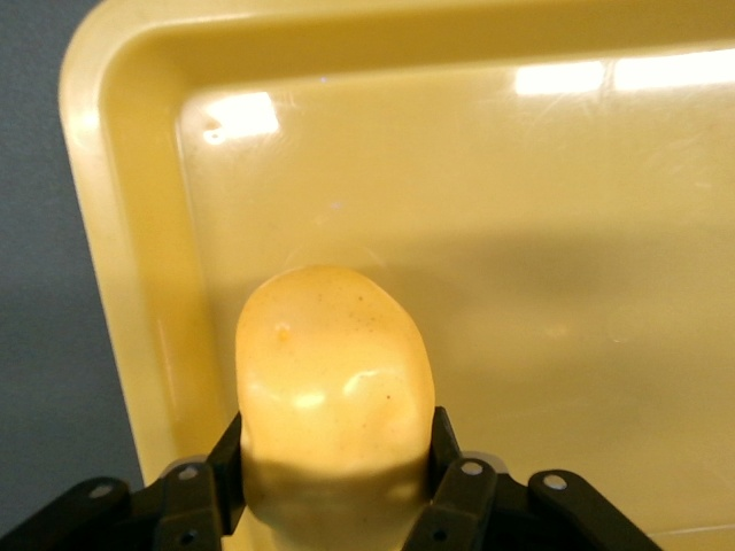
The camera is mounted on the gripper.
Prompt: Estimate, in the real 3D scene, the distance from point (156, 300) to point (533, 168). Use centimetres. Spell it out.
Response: Fifteen centimetres.

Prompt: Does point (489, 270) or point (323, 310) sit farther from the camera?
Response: Point (489, 270).

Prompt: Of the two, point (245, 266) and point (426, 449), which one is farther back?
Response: Point (245, 266).

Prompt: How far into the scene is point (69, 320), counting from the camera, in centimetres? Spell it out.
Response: Eighteen centimetres.

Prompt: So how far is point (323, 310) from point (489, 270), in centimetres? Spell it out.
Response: Eight centimetres.

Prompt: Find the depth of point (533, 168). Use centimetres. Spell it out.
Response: Eighteen centimetres.

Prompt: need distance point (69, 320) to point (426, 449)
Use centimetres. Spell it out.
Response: Fifteen centimetres.

